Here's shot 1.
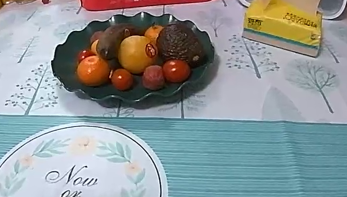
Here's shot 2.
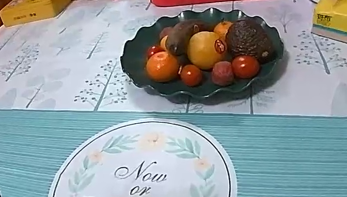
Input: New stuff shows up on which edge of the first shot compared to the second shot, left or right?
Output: right
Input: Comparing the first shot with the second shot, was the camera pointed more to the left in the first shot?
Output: no
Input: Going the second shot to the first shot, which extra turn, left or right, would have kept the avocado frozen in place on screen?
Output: left
